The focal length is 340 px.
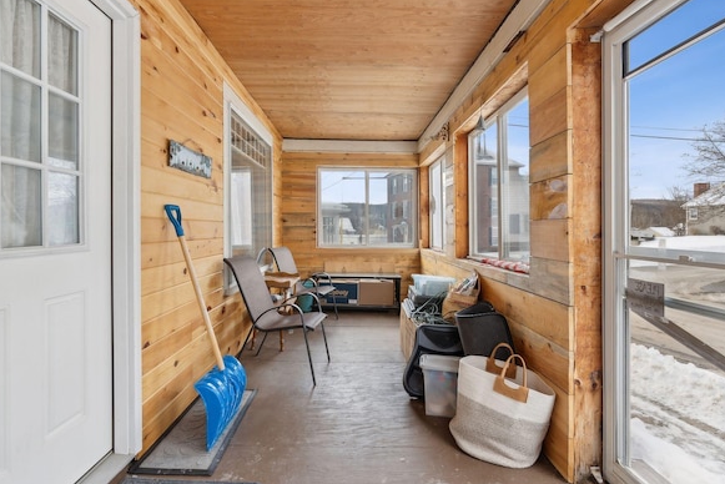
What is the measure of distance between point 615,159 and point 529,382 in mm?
1147

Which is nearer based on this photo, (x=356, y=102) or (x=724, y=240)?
(x=724, y=240)

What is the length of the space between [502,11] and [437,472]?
99.0 inches

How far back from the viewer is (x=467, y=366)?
5.83 ft

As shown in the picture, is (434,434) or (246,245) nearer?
(434,434)

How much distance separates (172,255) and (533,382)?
206 centimetres

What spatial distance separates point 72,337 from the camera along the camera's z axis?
1363mm

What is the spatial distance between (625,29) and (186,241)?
2.41 metres

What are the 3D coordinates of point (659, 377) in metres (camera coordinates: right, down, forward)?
(1.16, 0.53, 1.39)

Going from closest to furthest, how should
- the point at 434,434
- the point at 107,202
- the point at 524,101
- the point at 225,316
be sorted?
the point at 107,202 < the point at 434,434 < the point at 524,101 < the point at 225,316

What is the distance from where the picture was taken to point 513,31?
200 cm

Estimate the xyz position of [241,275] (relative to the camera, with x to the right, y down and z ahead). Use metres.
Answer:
(-0.95, 0.26, 2.67)

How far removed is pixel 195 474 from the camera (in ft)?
5.18

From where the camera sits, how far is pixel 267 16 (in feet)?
6.72

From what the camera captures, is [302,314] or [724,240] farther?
[302,314]

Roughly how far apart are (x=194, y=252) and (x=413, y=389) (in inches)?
66.6

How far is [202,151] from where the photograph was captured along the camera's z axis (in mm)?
2308

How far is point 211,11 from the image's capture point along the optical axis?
79.0 inches

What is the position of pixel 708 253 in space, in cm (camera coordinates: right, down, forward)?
(115, 4, 118)

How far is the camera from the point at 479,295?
2.56 meters

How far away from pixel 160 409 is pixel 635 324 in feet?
7.53

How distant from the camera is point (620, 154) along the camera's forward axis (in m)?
1.49

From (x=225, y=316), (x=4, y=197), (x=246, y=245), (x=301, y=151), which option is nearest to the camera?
(x=4, y=197)
